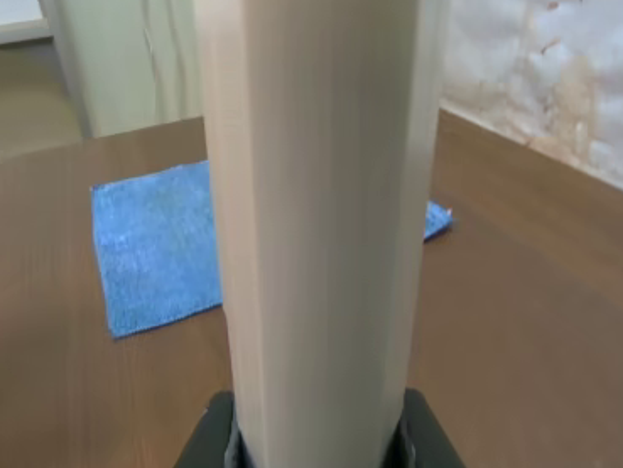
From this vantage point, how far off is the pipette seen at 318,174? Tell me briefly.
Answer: Depth: 5.6 cm.
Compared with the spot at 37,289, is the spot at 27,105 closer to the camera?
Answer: nope
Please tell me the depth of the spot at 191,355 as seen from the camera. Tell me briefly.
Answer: About 39.6 cm.
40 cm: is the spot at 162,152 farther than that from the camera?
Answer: yep
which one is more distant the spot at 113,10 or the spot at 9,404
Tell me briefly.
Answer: Looks like the spot at 113,10.
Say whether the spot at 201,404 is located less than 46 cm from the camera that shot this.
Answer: yep
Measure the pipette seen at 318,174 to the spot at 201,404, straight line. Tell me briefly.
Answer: ~32.7 cm
